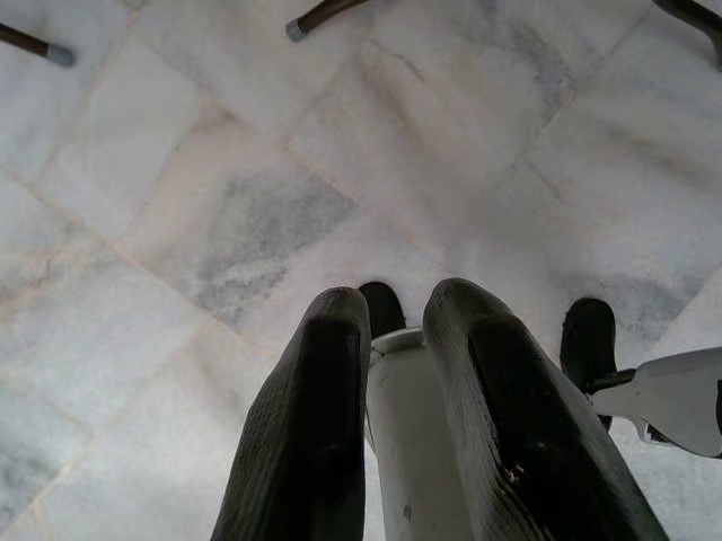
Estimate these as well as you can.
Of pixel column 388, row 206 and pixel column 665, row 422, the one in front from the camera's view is pixel column 665, row 422.
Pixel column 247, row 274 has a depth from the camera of 25.1 in.
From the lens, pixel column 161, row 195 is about 25.1 in away.
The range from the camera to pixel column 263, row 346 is 25.1 in.
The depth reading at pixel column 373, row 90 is 25.2 in.
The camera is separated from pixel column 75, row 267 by 25.1 in.
